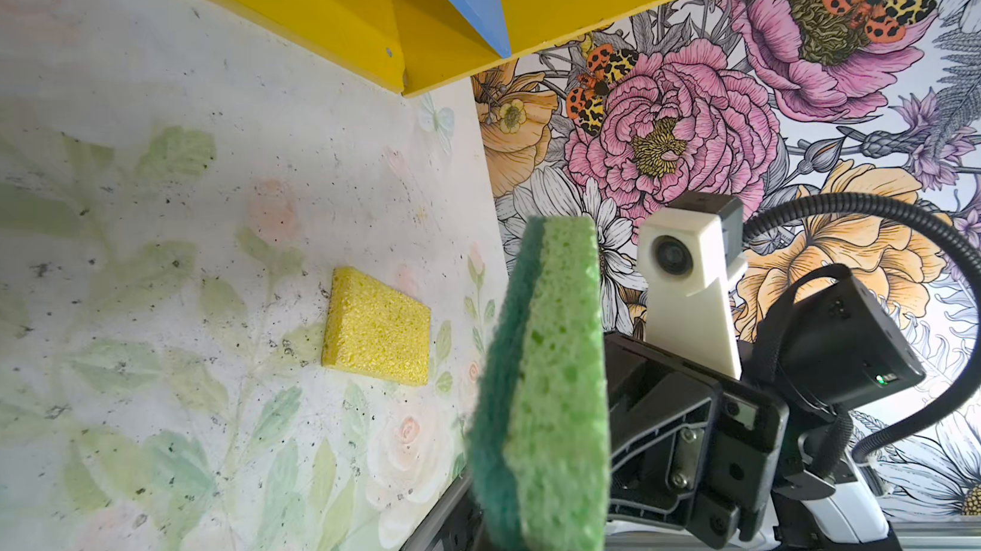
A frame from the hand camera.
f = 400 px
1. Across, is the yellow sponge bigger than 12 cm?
no
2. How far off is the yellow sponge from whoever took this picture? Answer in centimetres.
approx. 35.2 cm
